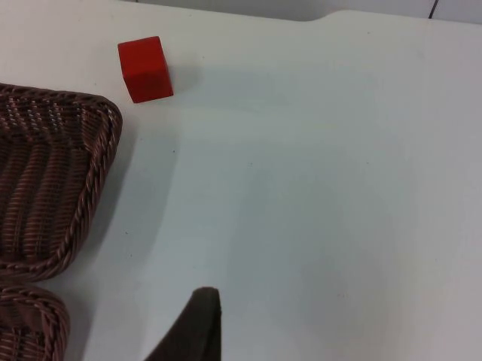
<question>Would swinging the camera right bring the red cube at (143, 60) closer to the middle of the image?</question>
<answer>no</answer>
<question>If you swept your gaze across the photo from one side edge to the other, which edge, right or left, should you start from to reach the red cube at (143, 60) as late as possible?</question>
<answer>right</answer>
<question>After a pan to centre the dark brown woven wicker basket at (59, 135) that stops halfway, on which side of centre does the dark brown woven wicker basket at (59, 135) remain, left or right?</question>
<answer>left</answer>
